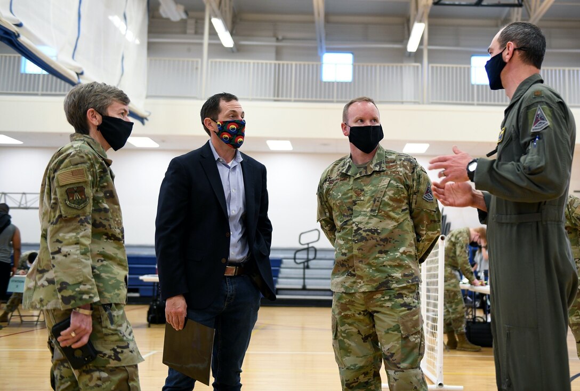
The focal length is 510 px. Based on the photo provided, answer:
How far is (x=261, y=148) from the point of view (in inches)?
552

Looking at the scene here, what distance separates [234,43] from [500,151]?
15137 mm

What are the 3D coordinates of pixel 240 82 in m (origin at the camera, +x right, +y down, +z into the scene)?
(-1.50, -3.43, 15.52)

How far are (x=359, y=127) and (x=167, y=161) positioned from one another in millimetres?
12578

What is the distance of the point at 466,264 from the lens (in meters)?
7.20

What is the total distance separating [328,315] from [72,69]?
679cm

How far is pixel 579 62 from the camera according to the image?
1619 cm

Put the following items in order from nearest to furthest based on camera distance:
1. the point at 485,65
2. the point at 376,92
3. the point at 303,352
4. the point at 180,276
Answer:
1. the point at 485,65
2. the point at 180,276
3. the point at 303,352
4. the point at 376,92

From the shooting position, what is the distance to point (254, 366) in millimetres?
5426

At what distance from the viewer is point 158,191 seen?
14.5 metres

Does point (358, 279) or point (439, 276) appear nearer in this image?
point (358, 279)

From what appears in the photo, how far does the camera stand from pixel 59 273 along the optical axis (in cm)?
201

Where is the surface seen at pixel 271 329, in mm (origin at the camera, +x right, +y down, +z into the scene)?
(-316, 2232, 8492)

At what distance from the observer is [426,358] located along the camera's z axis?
17.9 ft

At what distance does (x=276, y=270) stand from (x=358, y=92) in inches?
224

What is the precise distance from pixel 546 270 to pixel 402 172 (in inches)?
43.0

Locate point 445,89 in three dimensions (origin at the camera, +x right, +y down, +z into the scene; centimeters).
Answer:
(458, -312, 1499)

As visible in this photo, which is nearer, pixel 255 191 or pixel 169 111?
pixel 255 191

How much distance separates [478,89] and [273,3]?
22.4 ft

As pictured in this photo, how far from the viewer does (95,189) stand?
7.22ft

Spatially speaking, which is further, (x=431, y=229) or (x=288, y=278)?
(x=288, y=278)

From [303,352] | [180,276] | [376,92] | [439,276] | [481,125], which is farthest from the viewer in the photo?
[376,92]

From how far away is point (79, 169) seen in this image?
6.86ft
